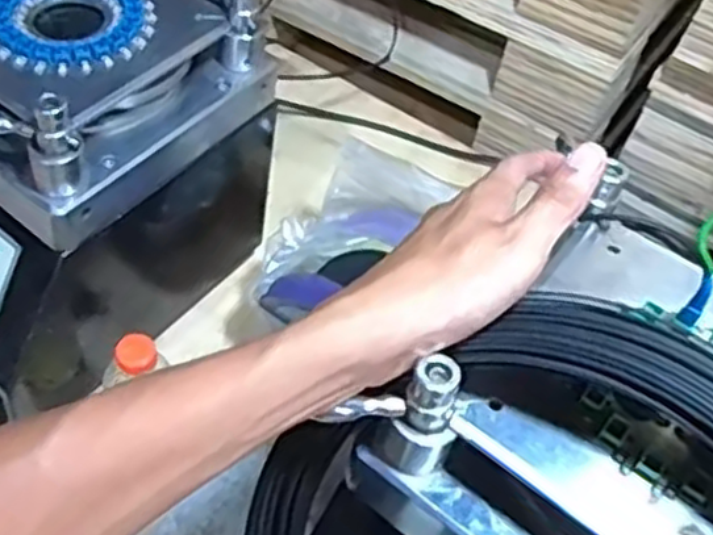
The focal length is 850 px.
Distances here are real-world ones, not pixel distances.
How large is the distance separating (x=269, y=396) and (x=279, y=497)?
115mm

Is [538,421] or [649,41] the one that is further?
[649,41]

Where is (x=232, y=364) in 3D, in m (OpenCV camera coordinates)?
(-0.052, 0.040, 0.354)

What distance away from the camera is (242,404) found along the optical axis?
1.165ft

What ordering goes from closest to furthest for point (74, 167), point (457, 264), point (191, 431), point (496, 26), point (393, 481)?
point (191, 431) → point (457, 264) → point (393, 481) → point (74, 167) → point (496, 26)

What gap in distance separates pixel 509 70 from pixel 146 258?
50.5 cm

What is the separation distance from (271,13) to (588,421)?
86.8cm

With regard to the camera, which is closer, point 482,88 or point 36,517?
point 36,517

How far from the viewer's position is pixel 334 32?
3.746 feet

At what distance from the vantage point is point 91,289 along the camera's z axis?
2.327ft

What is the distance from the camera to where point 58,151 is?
48.5cm

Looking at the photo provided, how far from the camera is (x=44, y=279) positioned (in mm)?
532

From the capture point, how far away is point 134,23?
558mm

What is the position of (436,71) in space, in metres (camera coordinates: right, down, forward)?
(0.098, -0.247, 1.084)

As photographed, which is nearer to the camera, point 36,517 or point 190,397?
point 36,517

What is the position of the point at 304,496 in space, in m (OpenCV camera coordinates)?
(-0.029, 0.118, 0.458)

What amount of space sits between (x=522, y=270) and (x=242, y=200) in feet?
1.438

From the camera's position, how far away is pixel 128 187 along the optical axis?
0.545 metres

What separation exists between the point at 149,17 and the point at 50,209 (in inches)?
6.30

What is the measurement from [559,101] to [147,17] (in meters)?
0.577

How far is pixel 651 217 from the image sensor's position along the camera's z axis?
976 millimetres

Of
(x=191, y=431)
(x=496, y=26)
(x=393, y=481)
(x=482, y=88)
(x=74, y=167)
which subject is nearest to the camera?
(x=191, y=431)

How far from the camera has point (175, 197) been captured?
708mm
